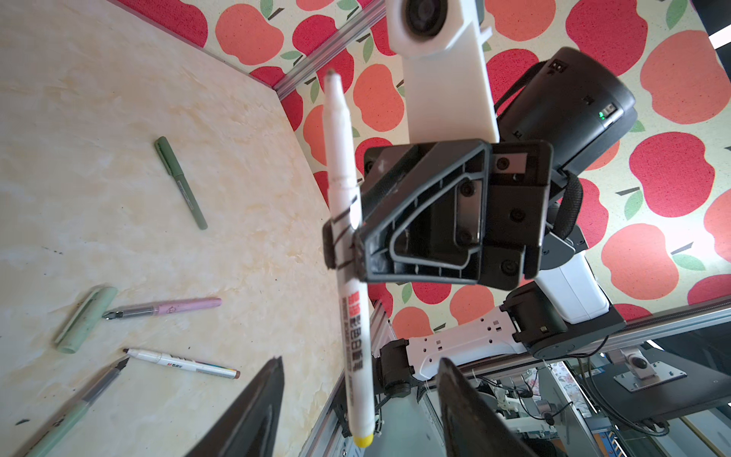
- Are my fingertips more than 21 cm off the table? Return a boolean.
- True
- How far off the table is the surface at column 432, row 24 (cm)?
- 35.3 cm
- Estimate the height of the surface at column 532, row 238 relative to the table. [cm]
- 35.5 cm
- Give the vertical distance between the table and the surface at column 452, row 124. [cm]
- 34.6 cm
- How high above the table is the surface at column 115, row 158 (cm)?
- 0.0 cm
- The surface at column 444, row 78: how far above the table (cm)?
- 35.0 cm
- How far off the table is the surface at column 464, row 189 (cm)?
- 33.6 cm
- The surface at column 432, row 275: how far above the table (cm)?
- 31.0 cm
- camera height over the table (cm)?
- 32.9 cm
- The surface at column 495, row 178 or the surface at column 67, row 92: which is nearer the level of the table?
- The surface at column 67, row 92
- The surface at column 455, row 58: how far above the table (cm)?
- 35.7 cm
